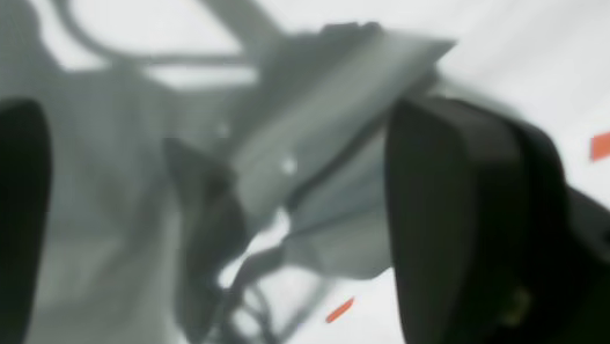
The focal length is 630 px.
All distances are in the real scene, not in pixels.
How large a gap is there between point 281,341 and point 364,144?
0.232ft

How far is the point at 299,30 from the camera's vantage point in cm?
15.1

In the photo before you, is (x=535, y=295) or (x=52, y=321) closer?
(x=535, y=295)

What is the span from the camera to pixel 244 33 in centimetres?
15.2

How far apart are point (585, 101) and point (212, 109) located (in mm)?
88

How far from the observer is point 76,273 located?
187 mm

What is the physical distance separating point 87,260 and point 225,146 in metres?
0.059

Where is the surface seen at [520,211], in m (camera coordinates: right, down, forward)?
(0.024, 0.005, 0.075)

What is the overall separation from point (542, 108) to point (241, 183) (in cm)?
7.6

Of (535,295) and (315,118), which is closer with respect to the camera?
(535,295)

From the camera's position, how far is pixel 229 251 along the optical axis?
180 millimetres

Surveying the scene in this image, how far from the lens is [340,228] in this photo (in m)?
0.174

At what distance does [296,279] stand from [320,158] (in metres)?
0.040

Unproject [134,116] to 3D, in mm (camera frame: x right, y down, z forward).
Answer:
(-45, -15, 164)

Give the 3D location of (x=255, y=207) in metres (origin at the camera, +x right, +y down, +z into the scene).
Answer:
(-0.014, 0.010, 0.172)

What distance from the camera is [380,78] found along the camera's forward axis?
15.4 cm

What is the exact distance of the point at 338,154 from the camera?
16.3 centimetres

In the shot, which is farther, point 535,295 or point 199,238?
point 199,238

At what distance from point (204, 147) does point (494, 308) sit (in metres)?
0.103

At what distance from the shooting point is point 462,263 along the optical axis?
3.04 inches

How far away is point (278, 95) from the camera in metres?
0.158
